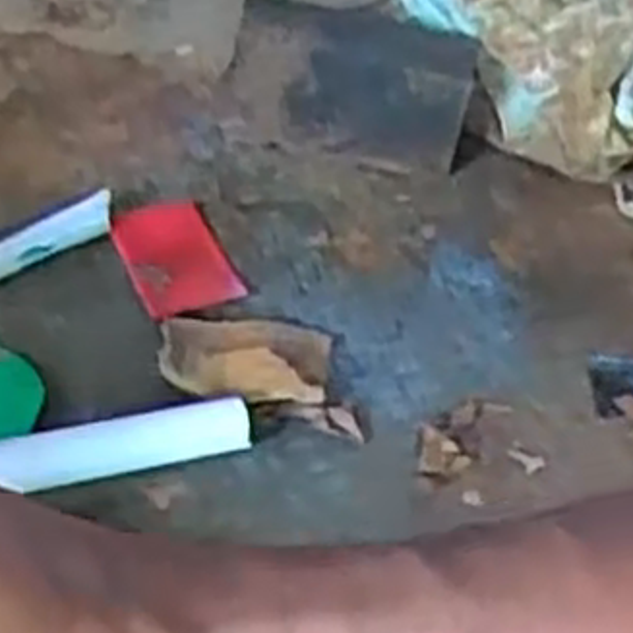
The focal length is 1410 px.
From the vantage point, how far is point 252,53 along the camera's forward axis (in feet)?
2.289

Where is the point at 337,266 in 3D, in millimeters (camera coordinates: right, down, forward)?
(10, -23, 663)

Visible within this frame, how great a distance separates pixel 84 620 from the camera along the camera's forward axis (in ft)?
0.731

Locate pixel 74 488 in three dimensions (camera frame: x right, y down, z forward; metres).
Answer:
(-0.095, 0.068, 0.549)

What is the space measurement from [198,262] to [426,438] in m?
0.142

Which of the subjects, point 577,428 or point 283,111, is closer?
point 577,428

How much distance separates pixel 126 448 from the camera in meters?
0.555

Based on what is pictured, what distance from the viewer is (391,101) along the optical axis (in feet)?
2.265

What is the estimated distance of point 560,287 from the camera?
664 mm

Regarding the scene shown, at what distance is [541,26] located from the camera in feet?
2.394

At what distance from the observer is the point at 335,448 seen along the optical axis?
1.914ft

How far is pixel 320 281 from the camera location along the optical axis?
2.140 feet

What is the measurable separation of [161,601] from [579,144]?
480 mm

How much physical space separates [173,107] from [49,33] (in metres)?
0.097

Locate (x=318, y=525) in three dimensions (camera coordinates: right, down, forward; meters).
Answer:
(0.001, 0.082, 0.552)

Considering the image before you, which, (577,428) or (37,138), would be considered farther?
(37,138)

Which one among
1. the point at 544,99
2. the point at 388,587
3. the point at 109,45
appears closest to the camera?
the point at 388,587

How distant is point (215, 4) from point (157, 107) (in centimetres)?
10.3

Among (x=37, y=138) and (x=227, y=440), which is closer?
(x=227, y=440)

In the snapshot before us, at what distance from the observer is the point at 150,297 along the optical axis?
2.086ft

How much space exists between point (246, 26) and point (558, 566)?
0.478m

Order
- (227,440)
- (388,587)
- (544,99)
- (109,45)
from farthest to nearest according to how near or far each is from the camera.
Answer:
(109,45), (544,99), (227,440), (388,587)

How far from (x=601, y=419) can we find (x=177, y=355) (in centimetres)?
18.2
